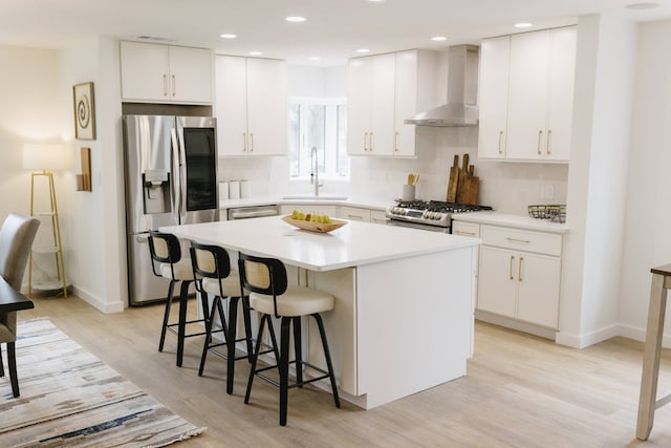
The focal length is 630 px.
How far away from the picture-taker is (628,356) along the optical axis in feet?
15.0

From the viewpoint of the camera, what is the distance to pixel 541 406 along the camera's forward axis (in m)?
3.66

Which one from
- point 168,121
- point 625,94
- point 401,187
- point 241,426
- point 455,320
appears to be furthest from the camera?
point 401,187

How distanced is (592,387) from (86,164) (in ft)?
14.8

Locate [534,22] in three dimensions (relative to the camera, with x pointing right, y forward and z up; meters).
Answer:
(1.48, 4.71, 1.50)

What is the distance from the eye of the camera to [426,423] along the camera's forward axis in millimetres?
3436

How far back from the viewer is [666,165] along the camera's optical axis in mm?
4715

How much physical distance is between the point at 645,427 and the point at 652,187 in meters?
2.20

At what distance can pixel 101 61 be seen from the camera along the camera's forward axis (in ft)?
17.7

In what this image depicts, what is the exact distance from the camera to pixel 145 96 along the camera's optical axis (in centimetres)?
571

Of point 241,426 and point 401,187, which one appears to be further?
point 401,187

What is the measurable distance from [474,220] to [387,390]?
204 cm

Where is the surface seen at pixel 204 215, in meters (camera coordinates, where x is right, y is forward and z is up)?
(-1.24, 6.05, 0.08)

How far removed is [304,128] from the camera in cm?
771

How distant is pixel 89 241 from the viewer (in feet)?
19.4

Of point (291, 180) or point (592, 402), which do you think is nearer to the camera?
point (592, 402)

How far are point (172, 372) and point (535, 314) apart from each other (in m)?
2.74

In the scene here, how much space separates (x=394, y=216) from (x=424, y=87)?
1305 mm

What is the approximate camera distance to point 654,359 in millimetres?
3189

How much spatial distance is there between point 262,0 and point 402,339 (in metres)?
2.28

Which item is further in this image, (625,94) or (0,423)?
(625,94)

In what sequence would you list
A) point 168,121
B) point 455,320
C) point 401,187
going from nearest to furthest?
point 455,320 → point 168,121 → point 401,187

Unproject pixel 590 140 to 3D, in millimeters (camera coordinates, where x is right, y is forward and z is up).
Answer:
(1825, 4535, 600)
